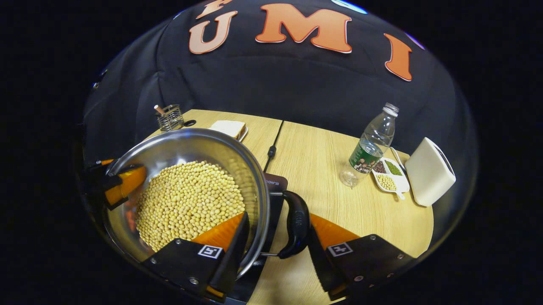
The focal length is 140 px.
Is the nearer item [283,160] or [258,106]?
[283,160]

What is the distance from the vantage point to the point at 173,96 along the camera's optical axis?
22.54 inches

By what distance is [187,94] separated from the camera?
56.9cm

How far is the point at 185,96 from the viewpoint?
583mm

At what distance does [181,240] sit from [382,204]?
396 mm

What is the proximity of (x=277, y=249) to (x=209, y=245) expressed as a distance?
0.527ft

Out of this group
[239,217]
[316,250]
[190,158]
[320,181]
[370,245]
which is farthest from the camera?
[320,181]

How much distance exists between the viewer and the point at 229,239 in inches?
3.39

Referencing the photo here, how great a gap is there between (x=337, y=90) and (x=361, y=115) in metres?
0.161

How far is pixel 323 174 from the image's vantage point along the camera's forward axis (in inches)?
13.12

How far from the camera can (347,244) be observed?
0.065 m

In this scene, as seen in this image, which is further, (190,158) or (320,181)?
(320,181)

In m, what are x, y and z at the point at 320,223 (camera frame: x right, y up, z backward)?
(0.046, -0.057, -0.108)

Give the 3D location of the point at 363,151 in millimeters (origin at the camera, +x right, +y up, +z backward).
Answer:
(181, 32, -222)

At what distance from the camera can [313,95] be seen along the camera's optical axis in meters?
0.455

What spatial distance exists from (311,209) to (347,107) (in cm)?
46.7

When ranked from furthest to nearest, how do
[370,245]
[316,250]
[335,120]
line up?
[335,120] → [316,250] → [370,245]

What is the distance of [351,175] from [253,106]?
1.642 feet

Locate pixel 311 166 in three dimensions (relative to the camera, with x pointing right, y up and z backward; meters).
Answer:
(0.112, -0.003, -0.353)

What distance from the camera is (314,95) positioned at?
0.450 meters

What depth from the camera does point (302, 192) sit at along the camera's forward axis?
29.0cm

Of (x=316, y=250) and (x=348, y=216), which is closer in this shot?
(x=316, y=250)

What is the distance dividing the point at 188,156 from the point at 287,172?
0.222m
